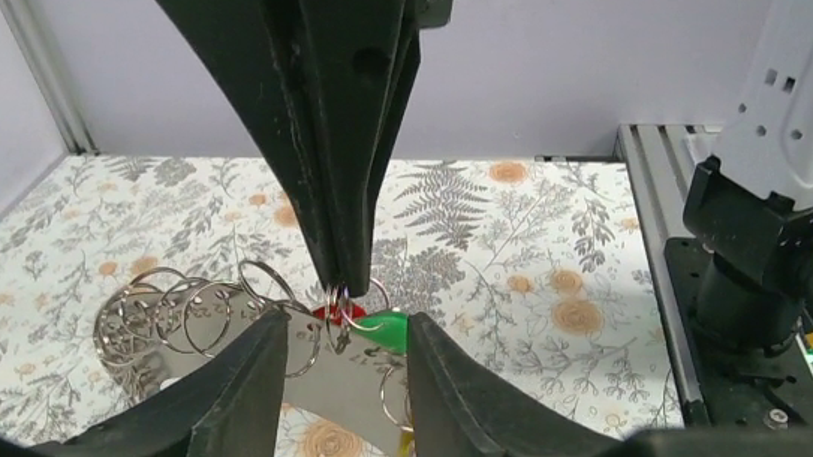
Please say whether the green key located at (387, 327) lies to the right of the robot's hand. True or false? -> True
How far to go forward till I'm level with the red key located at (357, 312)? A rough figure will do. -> 2 centimeters
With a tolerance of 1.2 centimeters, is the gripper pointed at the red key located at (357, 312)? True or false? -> False
